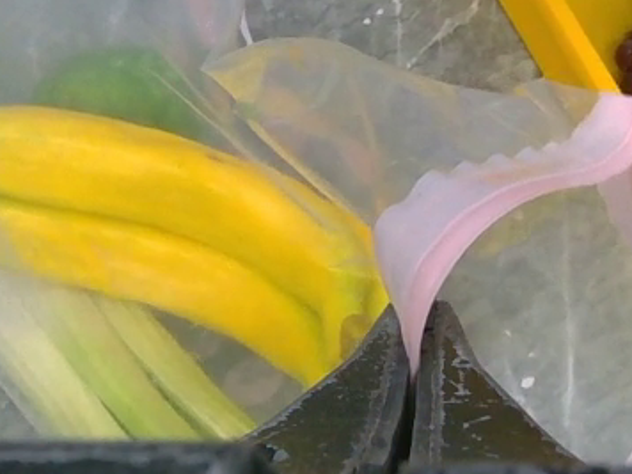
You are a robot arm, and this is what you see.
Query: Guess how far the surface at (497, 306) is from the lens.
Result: Approximately 41.5 centimetres.
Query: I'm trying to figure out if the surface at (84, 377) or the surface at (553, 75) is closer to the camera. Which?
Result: The surface at (84, 377).
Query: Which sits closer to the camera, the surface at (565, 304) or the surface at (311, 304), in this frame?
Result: The surface at (311, 304).
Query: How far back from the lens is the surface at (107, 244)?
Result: Approximately 32.2 centimetres.
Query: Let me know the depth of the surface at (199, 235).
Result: Approximately 32.2 centimetres.
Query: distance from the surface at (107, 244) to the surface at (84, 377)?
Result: Approximately 5.6 centimetres.
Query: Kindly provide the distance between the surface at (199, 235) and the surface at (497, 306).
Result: Approximately 17.7 centimetres.
